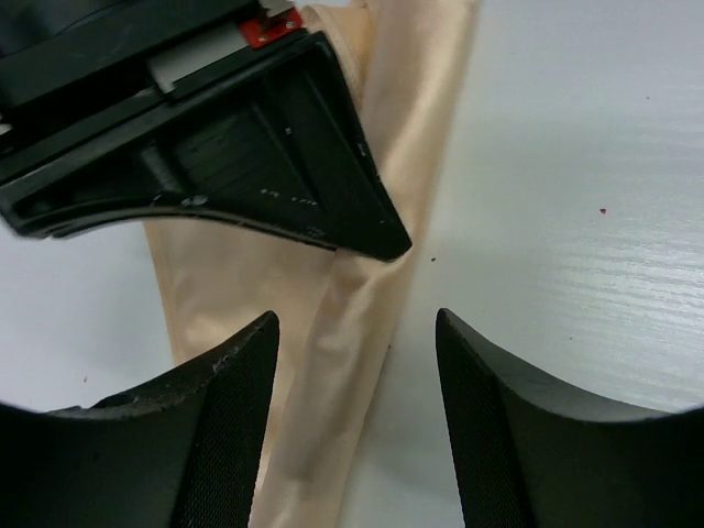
what is distance of the napkin seen at (x=330, y=364) to the camera
Use m. Round it. Format: JSON Answer: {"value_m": 0.17}
